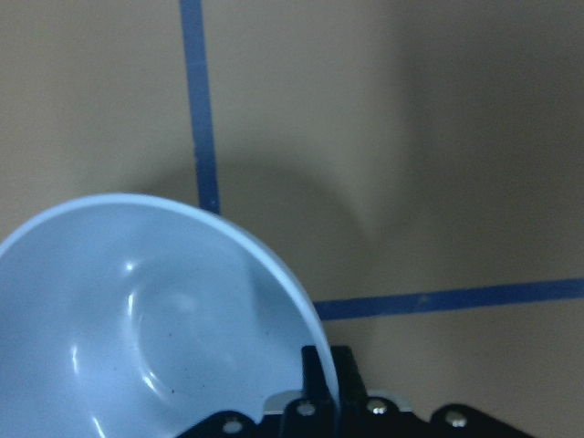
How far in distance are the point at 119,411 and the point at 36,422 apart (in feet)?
0.11

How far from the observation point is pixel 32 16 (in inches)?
7.16

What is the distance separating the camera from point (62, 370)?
0.19 m

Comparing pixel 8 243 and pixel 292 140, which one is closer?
pixel 8 243

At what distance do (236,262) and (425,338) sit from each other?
9.8cm

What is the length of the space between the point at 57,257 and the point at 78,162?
0.05 meters

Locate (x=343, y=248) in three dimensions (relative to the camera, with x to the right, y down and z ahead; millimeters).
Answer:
(20, 14, 198)

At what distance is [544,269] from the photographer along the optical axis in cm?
19.9

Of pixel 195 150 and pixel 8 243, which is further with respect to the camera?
pixel 195 150

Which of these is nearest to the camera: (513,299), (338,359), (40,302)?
(338,359)

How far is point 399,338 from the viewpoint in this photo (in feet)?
0.67

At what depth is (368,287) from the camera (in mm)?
201

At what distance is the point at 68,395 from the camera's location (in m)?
0.19

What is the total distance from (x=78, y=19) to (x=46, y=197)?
8.0cm

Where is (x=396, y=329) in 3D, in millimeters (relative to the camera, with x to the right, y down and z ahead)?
(46, 53, 203)

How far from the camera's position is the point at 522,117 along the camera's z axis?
18.9 cm

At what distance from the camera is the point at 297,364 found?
0.18 metres

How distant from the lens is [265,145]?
7.58 inches

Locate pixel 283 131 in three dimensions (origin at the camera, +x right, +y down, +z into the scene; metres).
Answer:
(-0.007, -0.039, 0.192)

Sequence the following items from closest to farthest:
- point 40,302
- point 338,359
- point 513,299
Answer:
1. point 338,359
2. point 40,302
3. point 513,299

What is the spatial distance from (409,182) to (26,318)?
17.2 cm

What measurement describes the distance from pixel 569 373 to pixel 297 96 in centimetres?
18.6

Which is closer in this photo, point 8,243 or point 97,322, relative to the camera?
point 8,243
